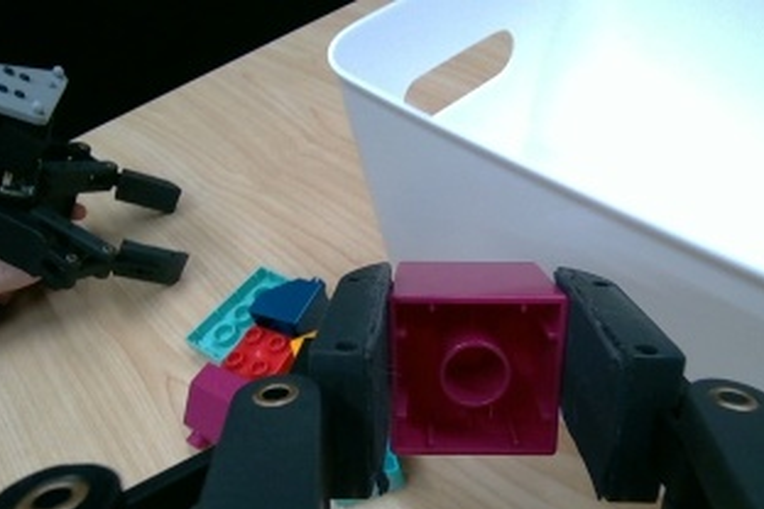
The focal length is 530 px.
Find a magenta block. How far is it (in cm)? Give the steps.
Location: (216, 385)
Opposite edges: (189, 441), (225, 371)
Span in the image = √((225 - 189)² + (441 - 371)²) = 79 px
True span ≈ 4.0 cm
Depth = focal length · true span / span in the image = 530 · 4.0 / 79 = 26.8 cm
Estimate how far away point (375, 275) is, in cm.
10.1
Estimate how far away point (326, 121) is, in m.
0.459
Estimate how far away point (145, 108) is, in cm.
51.5
